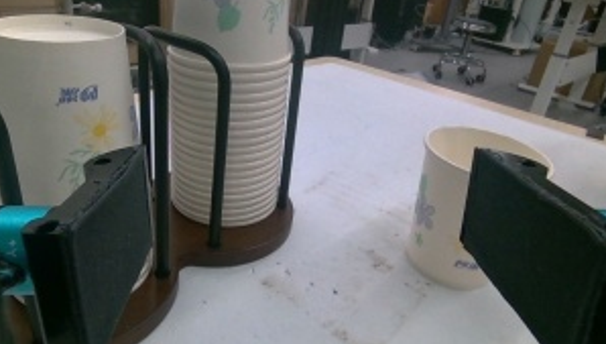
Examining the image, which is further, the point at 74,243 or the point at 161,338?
the point at 161,338

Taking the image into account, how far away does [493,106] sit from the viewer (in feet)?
2.208

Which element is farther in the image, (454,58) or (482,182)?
(454,58)

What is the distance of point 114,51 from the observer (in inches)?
6.67

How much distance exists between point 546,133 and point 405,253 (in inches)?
14.27

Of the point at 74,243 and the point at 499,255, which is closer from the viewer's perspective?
the point at 74,243

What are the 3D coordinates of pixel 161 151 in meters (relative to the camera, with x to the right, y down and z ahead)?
(-0.065, -0.009, 0.199)

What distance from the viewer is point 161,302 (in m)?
0.217

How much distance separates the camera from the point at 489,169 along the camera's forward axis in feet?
0.327

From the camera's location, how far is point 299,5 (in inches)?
95.75

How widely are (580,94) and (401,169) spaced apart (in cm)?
320.2

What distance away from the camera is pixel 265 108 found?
25.2cm

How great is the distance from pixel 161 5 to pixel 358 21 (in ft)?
4.053

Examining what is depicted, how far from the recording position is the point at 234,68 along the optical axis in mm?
229

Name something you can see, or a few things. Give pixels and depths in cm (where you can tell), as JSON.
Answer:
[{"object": "holder", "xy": [214, 231], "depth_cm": 25.5}, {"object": "cup", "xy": [458, 204]}]

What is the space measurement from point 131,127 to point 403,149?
31.9 cm

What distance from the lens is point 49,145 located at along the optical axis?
0.163 m

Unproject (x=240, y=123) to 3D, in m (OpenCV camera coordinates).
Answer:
(-0.035, -0.027, 0.246)
